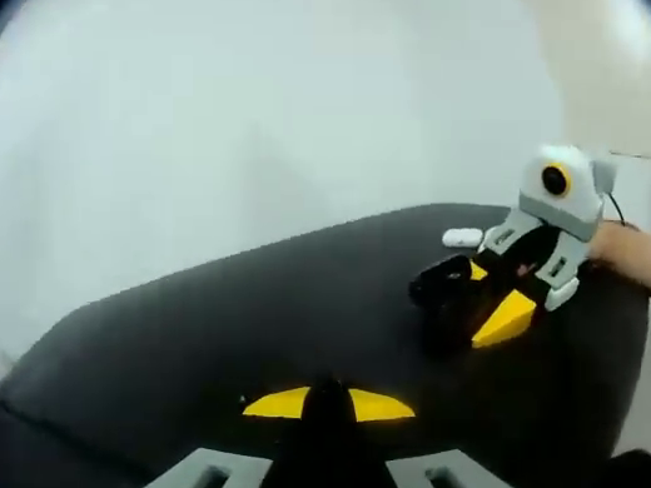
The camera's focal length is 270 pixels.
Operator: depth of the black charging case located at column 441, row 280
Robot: 160 millimetres
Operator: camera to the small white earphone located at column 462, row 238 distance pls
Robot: 339 millimetres
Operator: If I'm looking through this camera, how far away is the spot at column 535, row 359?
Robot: 111 millimetres
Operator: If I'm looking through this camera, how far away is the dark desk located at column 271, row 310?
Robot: 270 millimetres
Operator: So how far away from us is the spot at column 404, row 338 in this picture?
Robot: 175 millimetres
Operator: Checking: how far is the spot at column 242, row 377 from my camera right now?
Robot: 161 millimetres
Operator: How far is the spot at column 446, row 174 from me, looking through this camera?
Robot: 765 millimetres
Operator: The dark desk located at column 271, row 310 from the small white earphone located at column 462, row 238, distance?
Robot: 273 millimetres
